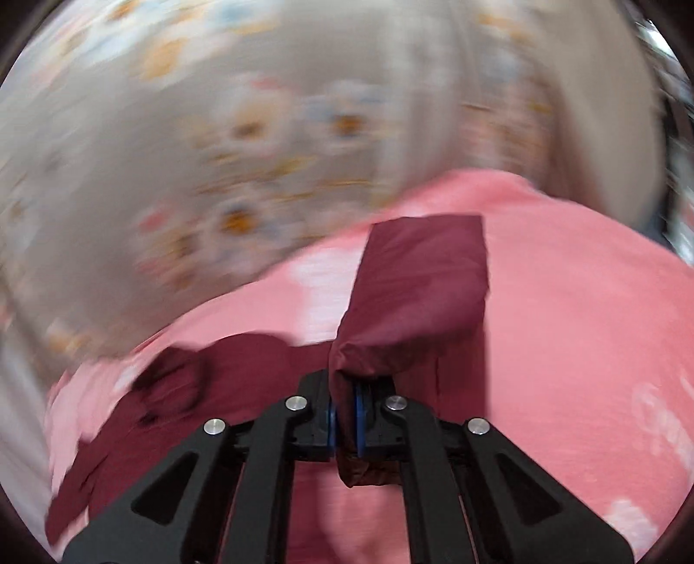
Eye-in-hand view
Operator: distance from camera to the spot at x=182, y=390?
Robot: Around 39.3 centimeters
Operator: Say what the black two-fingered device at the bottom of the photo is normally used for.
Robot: It is normally used for gripping and moving objects.
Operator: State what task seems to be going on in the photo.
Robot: Handling or folding a garment
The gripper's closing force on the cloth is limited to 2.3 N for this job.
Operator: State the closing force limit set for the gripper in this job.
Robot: The closing force limit is 2.3 N.
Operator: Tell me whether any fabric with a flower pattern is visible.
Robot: Yes, it is.
